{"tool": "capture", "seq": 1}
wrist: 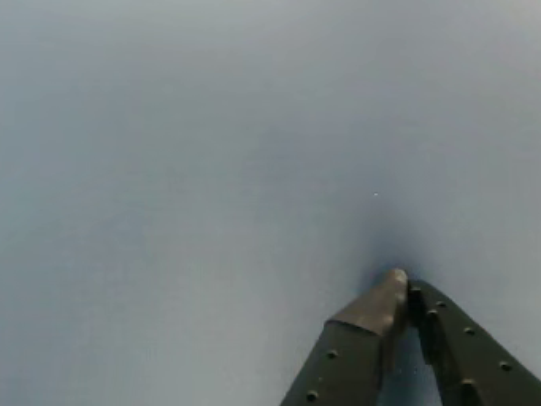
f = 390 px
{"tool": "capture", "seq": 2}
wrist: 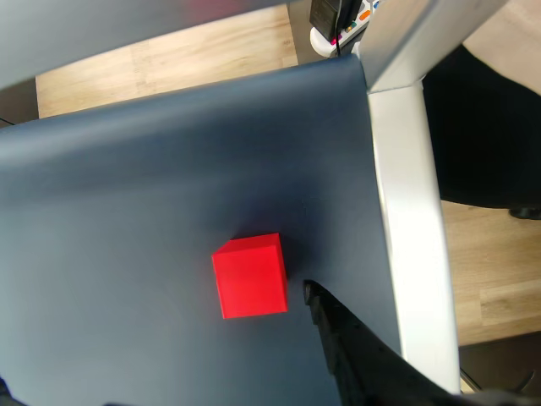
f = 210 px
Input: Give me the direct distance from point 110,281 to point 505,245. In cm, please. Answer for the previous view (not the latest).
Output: 11.8 cm
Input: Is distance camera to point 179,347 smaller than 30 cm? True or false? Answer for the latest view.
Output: True
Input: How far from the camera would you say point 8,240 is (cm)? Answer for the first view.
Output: 14.4 cm
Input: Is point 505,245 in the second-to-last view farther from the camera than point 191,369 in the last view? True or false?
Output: False
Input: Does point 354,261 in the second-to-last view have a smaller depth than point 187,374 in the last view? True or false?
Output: True
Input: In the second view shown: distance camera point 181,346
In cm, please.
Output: 14.0 cm
